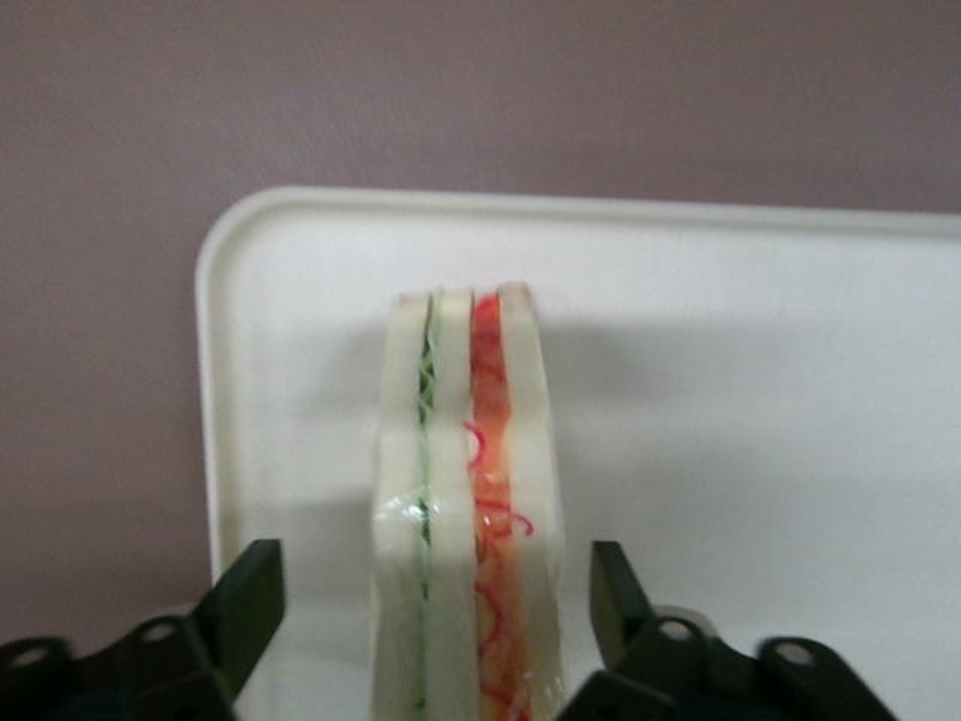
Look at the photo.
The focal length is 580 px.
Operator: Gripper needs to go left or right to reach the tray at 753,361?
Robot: right
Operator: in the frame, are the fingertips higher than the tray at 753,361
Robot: no
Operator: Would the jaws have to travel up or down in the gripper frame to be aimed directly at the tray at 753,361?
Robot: up
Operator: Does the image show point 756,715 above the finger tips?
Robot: no
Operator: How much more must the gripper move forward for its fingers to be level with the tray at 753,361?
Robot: 6.5 centimetres
